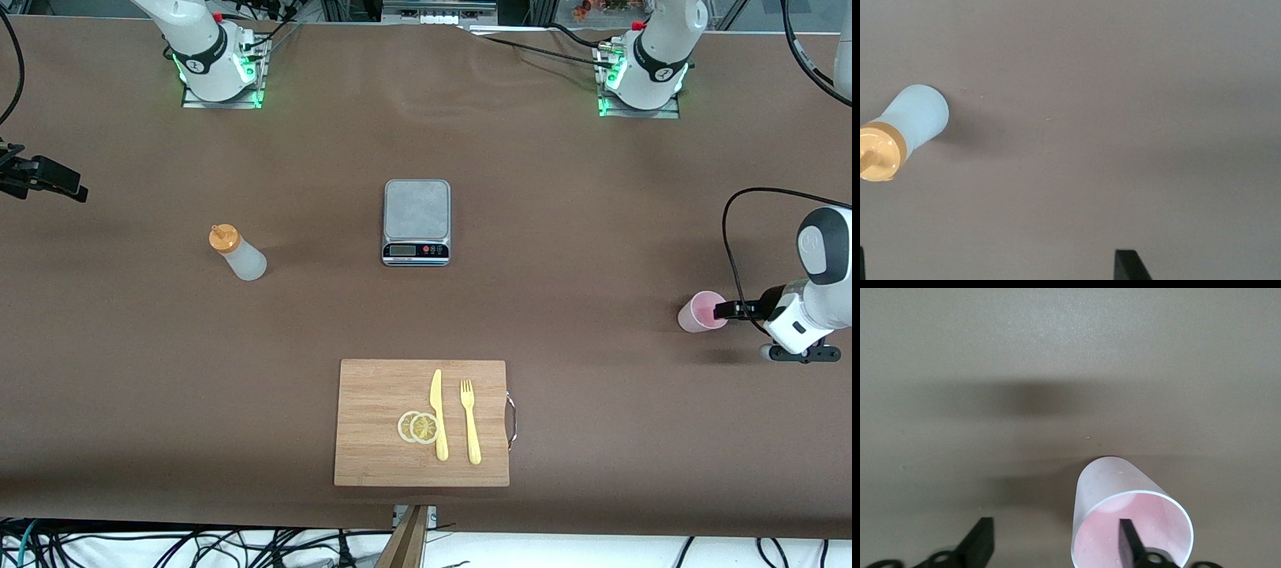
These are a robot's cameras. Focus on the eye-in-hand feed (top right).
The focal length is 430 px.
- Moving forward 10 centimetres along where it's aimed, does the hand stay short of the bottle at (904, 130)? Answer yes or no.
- yes
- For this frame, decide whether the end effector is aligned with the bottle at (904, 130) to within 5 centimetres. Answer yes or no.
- no
